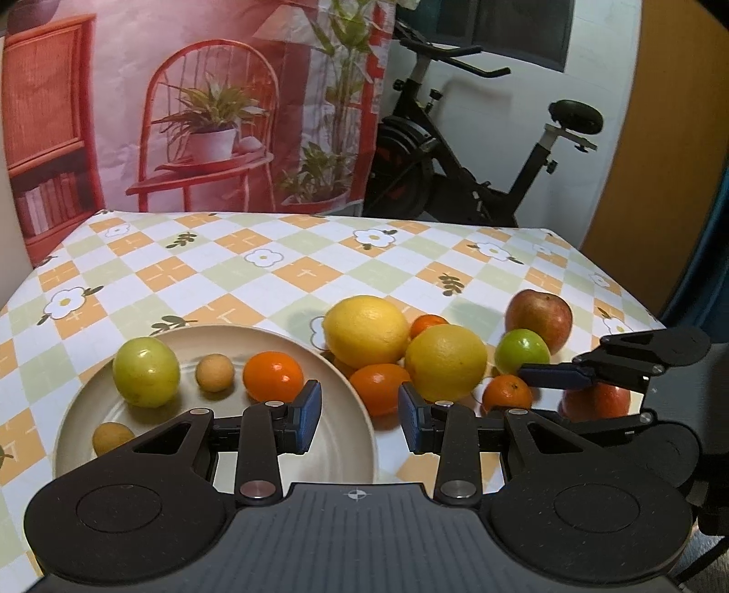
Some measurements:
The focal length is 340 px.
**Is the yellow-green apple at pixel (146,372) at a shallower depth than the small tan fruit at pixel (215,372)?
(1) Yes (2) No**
(1) Yes

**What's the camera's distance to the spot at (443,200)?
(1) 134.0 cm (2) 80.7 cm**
(1) 134.0 cm

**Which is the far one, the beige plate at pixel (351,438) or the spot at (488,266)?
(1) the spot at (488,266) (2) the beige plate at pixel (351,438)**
(1) the spot at (488,266)

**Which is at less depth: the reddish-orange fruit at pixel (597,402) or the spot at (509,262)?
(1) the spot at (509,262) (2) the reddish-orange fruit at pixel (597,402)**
(2) the reddish-orange fruit at pixel (597,402)

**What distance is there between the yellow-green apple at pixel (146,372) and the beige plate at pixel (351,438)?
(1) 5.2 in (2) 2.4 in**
(1) 5.2 in

